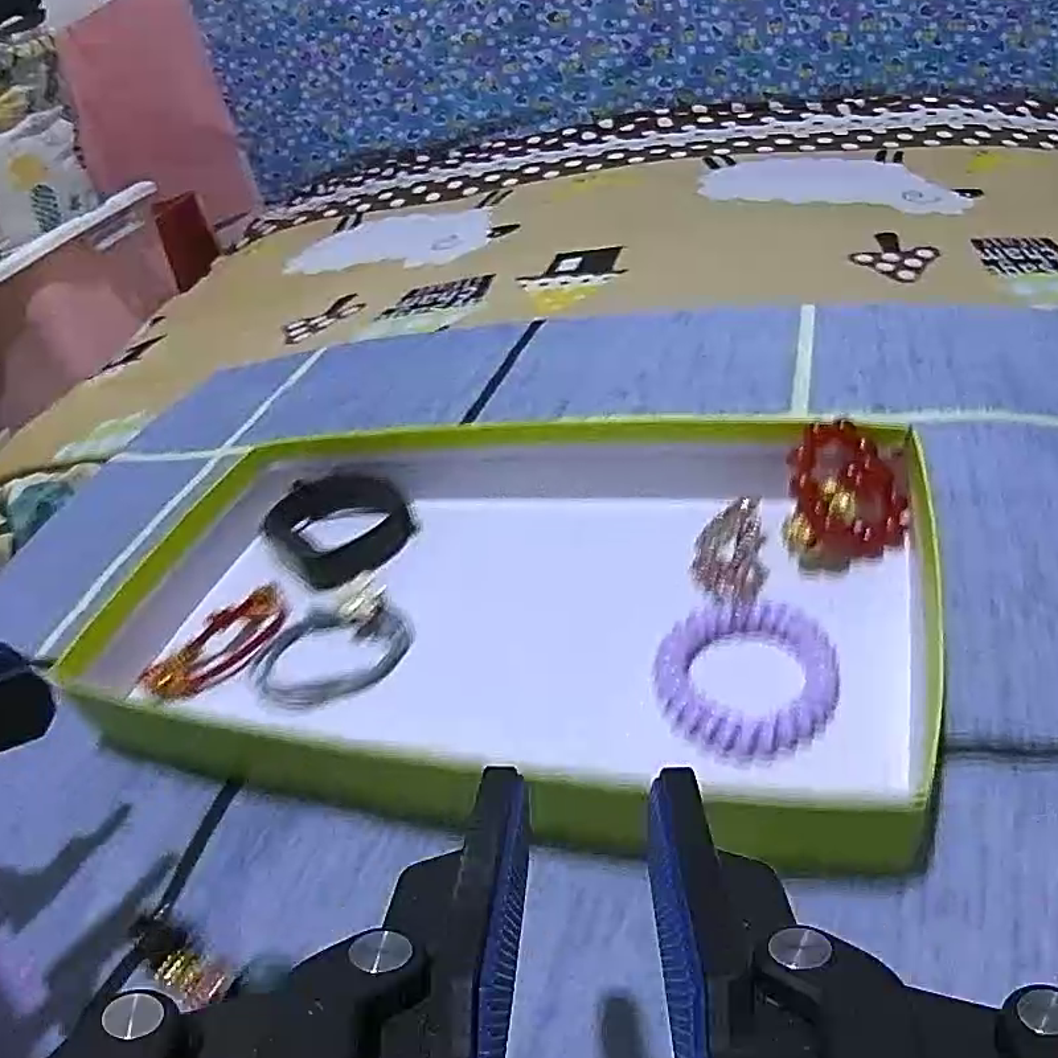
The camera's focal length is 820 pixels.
Test: the purple coil width greater than 2.9 cm? Format: JSON
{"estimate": true}

Depth to the purple coil, please. Answer in centimetres. Format: JSON
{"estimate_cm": 20.9}

